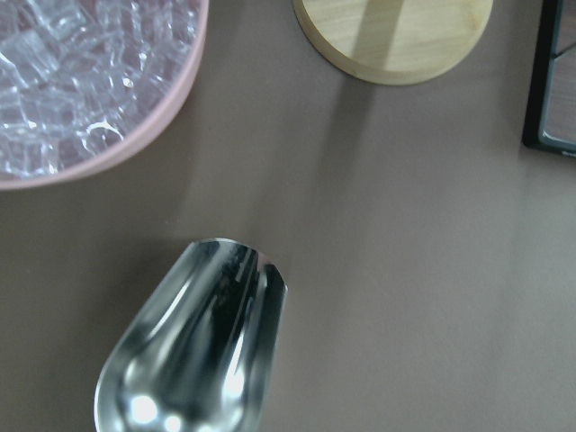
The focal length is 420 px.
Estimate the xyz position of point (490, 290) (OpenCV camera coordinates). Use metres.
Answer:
(0.147, 0.055, 0.304)

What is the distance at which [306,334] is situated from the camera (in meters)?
0.296

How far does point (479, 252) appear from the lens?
1.001ft

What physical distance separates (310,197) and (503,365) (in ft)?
0.608

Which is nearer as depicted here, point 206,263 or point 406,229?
point 206,263

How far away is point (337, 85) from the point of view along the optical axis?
30.8cm

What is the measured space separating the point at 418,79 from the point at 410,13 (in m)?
0.047

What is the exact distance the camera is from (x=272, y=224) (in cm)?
30.0

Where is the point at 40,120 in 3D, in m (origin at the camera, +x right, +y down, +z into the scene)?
(-0.140, -0.053, 0.233)

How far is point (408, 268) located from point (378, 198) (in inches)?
2.18

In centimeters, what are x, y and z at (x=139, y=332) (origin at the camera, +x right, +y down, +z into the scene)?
(-9.3, 7.3, 25.8)

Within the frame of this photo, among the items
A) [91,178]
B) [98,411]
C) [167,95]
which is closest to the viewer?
[167,95]

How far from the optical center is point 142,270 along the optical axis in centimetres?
29.3

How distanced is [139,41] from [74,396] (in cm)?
23.9

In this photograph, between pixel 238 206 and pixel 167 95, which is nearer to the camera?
pixel 167 95

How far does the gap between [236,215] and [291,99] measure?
0.094m

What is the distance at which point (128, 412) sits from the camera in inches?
9.88

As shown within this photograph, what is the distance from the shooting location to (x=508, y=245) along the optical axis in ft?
1.006

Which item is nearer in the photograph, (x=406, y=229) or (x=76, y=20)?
(x=76, y=20)

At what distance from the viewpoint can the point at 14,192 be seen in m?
0.292

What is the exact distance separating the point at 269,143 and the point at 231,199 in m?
0.049

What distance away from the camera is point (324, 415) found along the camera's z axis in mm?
293

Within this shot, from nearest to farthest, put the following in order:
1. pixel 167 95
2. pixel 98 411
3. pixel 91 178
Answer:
pixel 167 95 < pixel 98 411 < pixel 91 178
